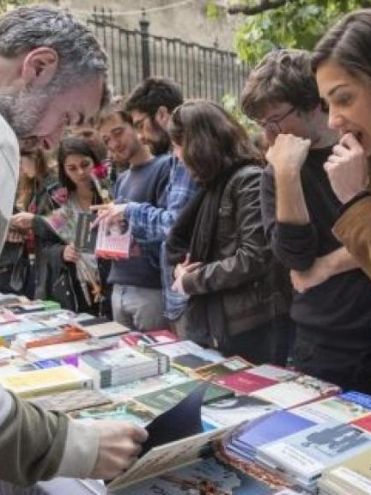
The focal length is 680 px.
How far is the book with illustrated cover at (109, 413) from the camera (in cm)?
168.3
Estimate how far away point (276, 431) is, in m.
1.580
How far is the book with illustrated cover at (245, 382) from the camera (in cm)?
197.6
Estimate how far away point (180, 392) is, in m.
1.822
